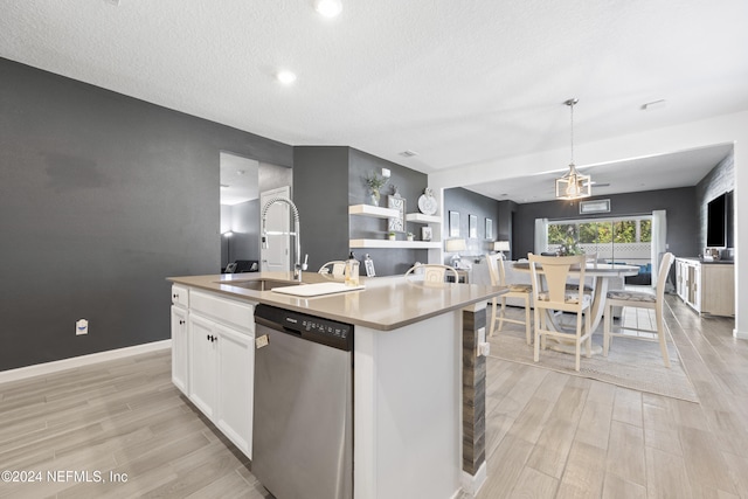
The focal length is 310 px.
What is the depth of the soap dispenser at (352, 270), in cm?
180.0
